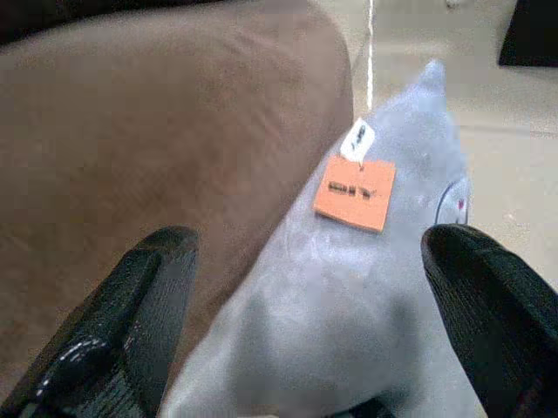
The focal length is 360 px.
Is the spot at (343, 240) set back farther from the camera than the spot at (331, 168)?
No.

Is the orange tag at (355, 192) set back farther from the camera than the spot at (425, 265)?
Yes.

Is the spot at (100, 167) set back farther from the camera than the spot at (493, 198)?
No.

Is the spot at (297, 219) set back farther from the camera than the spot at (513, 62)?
No.

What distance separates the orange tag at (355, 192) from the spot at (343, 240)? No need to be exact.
About 0.03 meters.

